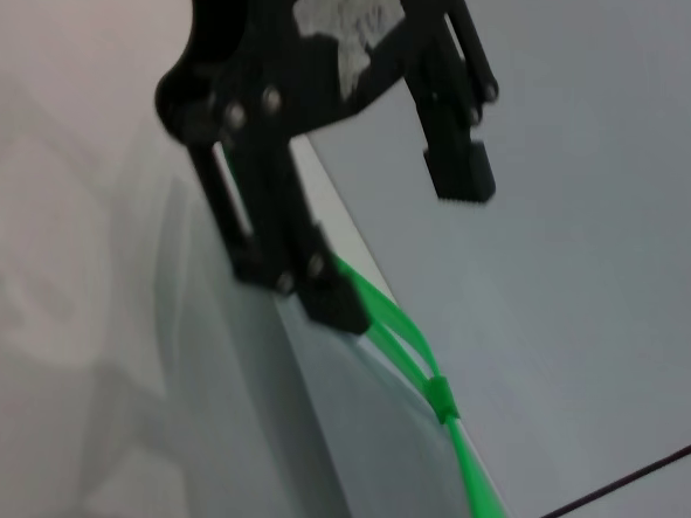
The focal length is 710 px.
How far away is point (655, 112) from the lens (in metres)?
0.422

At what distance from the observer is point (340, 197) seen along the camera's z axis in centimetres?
56.0

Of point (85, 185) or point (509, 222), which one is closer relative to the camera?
point (85, 185)

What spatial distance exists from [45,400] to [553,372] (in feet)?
1.003

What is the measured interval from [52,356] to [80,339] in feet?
0.051

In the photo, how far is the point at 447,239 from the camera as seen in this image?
1.654ft

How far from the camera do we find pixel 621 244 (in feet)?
1.412

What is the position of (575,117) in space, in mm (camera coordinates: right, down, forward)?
(146, -90, 452)

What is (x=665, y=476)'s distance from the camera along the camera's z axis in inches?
15.90

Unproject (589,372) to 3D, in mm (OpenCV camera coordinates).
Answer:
(149, 69, 435)

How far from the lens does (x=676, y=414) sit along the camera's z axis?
0.402 metres

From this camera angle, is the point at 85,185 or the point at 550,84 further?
the point at 550,84

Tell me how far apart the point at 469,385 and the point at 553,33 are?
9.44 inches

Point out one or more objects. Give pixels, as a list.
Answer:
- small green slider (437, 393)

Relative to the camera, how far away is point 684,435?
39.9 cm

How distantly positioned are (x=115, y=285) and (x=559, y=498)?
0.967 feet

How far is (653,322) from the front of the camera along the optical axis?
0.415 meters
